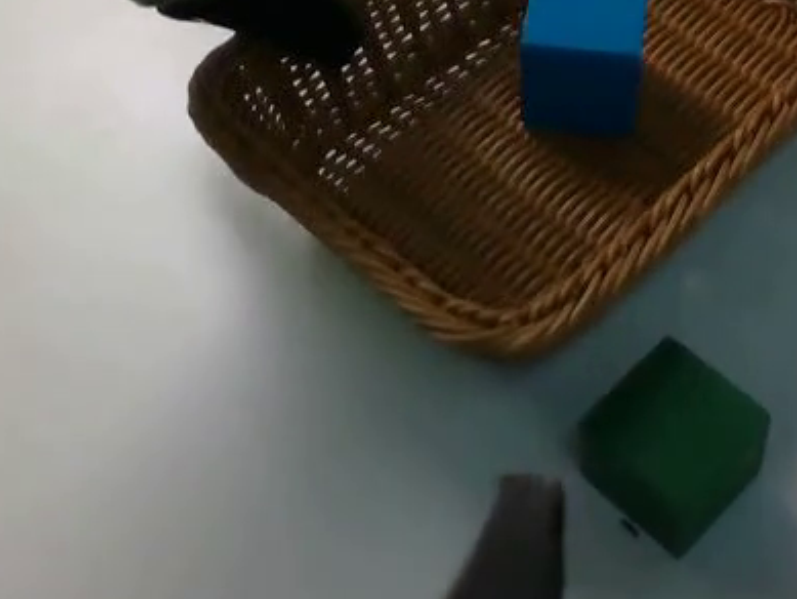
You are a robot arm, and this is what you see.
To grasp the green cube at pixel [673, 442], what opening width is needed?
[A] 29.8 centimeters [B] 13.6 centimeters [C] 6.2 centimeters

[C] 6.2 centimeters

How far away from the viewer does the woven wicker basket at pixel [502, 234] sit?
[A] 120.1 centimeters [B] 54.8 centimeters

[B] 54.8 centimeters

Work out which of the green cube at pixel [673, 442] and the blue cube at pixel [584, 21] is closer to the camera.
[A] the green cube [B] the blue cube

[A] the green cube

